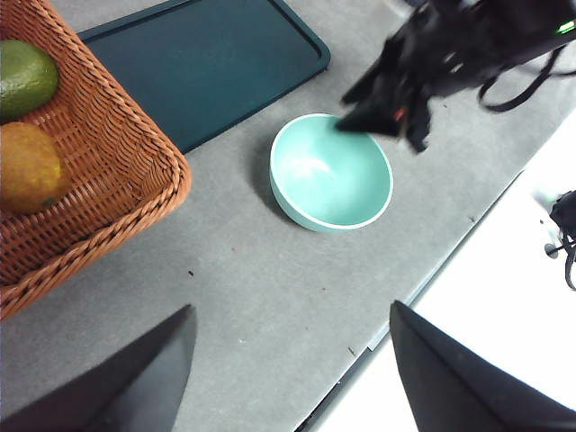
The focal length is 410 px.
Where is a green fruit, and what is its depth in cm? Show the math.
Pixel: (24, 76)
Edges: (29, 43), (29, 112)
Size in the image = 112 − 43 = 69 px
Real size ≈ 5.4 cm
Depth = focal length × real size ÷ size in the image = 410 × 5.4 ÷ 69 = 32.1 cm
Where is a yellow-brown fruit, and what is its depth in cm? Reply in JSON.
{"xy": [26, 166], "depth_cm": 29.4}
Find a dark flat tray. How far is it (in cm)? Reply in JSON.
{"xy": [207, 63], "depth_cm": 44.5}
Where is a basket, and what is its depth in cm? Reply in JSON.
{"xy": [108, 170], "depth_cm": 36.0}
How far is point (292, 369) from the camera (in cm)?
34.8
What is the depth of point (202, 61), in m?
0.444
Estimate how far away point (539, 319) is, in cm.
44.2
